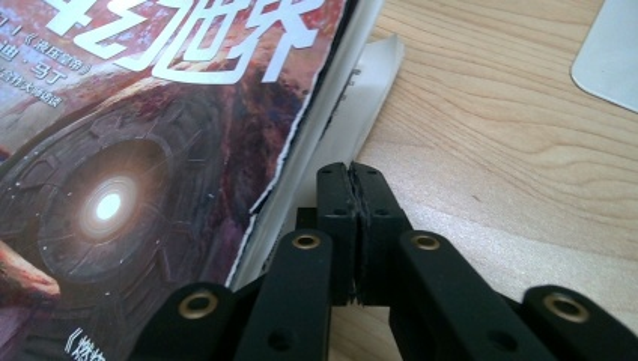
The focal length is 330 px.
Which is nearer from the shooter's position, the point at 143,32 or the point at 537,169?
the point at 537,169

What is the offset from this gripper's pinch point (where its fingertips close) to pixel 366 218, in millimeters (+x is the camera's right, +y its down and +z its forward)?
(2, 2, -36)

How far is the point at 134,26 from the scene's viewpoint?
14.2 cm

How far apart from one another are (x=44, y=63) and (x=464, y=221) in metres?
0.180

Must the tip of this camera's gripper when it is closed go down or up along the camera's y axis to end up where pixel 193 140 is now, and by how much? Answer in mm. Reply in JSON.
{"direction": "up", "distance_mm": 20}

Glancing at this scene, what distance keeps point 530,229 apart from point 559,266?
1.4 cm

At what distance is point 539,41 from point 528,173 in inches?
2.51

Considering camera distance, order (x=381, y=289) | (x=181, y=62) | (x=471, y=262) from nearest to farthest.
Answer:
(x=381, y=289)
(x=471, y=262)
(x=181, y=62)

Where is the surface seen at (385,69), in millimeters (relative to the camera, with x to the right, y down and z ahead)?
(27, -45, 133)

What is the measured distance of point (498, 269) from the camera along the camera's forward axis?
0.103 m

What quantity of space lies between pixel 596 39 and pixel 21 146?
0.761ft

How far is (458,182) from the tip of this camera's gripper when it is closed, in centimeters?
4.1

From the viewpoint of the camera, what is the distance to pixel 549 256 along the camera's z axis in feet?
0.340

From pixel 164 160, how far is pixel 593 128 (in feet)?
0.507

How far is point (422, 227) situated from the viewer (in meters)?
0.110

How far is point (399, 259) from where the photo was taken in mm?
70

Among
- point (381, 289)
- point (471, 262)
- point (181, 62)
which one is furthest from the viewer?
point (181, 62)

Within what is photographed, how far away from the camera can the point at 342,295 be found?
0.077 metres

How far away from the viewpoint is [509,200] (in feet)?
0.365

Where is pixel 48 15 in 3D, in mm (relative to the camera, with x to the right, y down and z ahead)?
(-124, -76, 150)

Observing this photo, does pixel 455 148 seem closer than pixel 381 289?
No

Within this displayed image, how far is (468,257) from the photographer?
10.5cm

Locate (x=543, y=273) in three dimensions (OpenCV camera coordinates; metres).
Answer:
(0.071, 0.029, 0.102)

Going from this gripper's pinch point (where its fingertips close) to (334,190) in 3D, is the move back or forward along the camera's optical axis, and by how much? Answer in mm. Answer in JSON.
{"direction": "back", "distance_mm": 26}

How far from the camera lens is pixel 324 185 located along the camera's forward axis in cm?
8.9

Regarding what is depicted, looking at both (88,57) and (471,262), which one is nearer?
(471,262)

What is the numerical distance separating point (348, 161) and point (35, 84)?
0.434ft
